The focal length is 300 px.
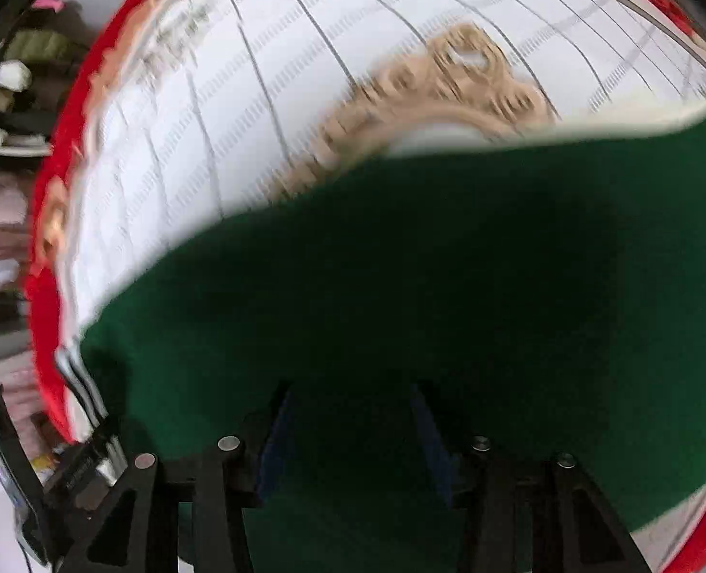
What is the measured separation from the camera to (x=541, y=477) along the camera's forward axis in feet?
0.20

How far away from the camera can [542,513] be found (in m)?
0.05

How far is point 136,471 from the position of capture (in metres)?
0.06

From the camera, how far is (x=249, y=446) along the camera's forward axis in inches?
3.10

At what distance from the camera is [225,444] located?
7.5 cm

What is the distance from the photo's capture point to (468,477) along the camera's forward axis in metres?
0.07

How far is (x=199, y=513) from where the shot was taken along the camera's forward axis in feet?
0.15

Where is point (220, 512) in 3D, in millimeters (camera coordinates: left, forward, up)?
(30, 48, -51)

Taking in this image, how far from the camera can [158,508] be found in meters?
0.05

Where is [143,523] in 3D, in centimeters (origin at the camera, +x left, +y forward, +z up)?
(5.0, 4.0, -5.5)

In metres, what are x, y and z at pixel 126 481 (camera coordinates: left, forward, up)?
(0.065, 0.052, -0.054)

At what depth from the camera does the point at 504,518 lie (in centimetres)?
4.6
